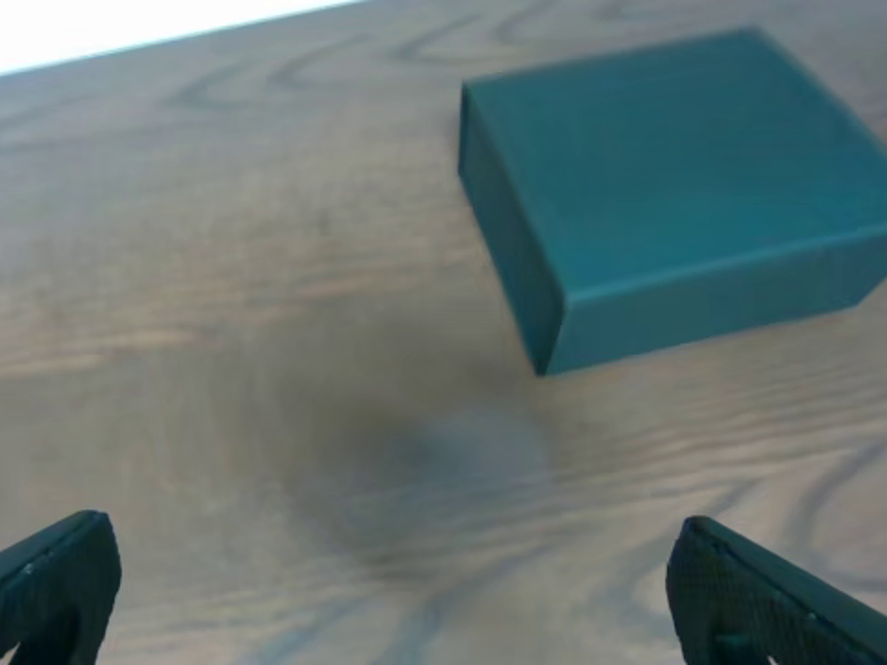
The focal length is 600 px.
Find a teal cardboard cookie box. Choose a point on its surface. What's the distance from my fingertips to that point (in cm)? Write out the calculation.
Where the fingertips would meet: at (383, 546), depth ≈ 9.5 cm
Teal cardboard cookie box: at (699, 205), depth ≈ 30.7 cm
Forward = object depth - fingertip depth = 30.7 - 9.5 = 21.2 cm
Right of the fingertips ≈ 16.0 cm
Down from the fingertips ≈ -9.9 cm
Total distance = √(forward² + right² + down²) = √(21.2² + 16.0² + (-9.9)²) = 28.3 cm
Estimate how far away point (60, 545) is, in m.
0.080
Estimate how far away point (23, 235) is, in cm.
44.7
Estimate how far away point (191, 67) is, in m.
0.546
